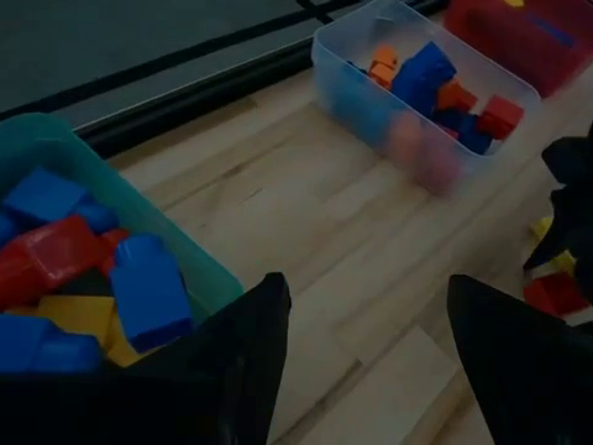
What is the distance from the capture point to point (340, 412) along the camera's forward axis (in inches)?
9.69

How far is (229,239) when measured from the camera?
0.301m

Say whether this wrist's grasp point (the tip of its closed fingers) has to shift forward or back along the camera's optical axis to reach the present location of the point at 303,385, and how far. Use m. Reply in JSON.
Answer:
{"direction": "forward", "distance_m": 0.145}

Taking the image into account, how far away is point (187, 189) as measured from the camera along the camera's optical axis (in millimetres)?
320

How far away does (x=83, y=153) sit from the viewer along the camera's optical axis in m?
0.257

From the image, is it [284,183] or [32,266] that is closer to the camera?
[32,266]

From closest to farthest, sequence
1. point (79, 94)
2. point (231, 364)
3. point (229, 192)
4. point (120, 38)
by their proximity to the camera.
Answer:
point (231, 364) → point (229, 192) → point (79, 94) → point (120, 38)

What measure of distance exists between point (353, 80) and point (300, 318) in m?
0.197

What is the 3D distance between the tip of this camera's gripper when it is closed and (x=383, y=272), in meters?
0.200

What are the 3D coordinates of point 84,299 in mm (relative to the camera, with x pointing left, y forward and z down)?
(118, 236, 43)

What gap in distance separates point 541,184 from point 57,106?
1.590 metres

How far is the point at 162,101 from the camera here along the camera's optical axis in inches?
13.51

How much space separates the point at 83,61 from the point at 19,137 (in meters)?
1.617

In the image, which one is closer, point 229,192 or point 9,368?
point 9,368

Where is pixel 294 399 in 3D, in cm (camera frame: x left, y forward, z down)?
(0.1, 24.7, 11.0)

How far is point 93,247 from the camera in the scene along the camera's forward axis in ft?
0.790

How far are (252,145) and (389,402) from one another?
23.0 centimetres

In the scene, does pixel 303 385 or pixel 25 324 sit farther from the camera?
pixel 303 385

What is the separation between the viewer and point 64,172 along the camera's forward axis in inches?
11.08

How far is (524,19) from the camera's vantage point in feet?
1.377

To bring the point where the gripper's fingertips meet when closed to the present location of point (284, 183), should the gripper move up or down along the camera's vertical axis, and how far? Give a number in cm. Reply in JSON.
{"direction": "up", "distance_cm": 5.2}

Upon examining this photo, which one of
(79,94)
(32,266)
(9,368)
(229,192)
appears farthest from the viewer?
(79,94)

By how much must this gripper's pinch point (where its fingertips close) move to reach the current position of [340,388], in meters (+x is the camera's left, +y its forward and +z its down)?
(-0.007, 0.146, 0.087)

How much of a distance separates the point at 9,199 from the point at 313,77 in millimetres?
276

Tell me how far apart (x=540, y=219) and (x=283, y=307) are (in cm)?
32.9

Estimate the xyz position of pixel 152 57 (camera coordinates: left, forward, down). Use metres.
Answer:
(0.577, 1.683, -0.668)

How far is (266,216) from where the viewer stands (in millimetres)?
316
